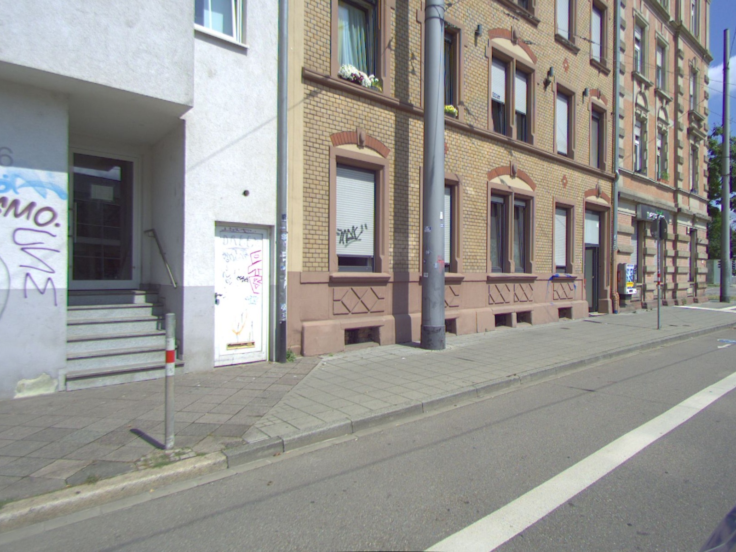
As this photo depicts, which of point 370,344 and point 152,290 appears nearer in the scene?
point 152,290

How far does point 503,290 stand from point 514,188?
249 centimetres

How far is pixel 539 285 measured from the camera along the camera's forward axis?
40.0 ft

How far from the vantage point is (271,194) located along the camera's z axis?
726 centimetres

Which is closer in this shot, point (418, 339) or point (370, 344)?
point (370, 344)

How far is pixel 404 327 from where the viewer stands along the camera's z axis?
8987mm

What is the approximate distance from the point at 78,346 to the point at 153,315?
1.07 meters

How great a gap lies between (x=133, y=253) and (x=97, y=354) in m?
2.29

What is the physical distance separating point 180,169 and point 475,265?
6.53 m

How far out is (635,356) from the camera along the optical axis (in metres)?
8.24

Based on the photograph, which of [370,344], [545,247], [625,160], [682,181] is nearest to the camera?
[370,344]

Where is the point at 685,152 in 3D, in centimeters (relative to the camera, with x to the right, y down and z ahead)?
(1379, -516, 1913)

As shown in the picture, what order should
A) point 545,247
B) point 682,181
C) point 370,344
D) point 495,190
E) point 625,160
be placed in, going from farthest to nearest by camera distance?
point 682,181
point 625,160
point 545,247
point 495,190
point 370,344

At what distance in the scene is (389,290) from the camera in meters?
8.84

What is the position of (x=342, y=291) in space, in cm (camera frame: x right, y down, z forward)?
(-44, 26, 812)

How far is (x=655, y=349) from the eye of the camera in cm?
901

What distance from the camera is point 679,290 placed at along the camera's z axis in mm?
18903

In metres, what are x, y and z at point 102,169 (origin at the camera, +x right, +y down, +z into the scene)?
(-6.41, -2.49, 11.34)

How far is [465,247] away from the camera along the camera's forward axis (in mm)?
10225

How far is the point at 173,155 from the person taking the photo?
22.6 ft

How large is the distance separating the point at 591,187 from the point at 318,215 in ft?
33.4

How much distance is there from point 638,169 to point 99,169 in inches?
663

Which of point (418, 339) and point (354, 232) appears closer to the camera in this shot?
point (354, 232)
